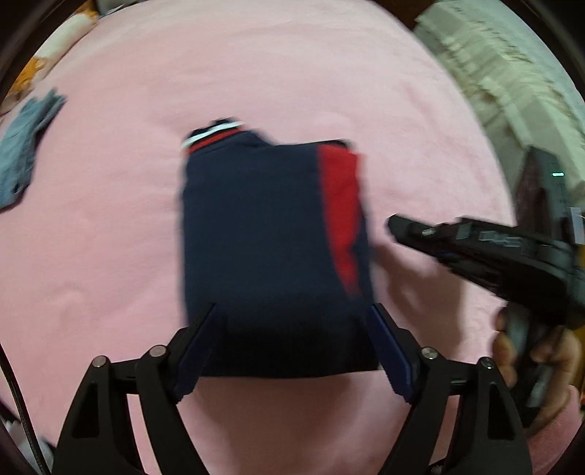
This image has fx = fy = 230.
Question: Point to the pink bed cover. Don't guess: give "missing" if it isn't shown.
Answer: (110, 219)

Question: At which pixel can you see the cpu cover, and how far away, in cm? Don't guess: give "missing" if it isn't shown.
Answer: missing

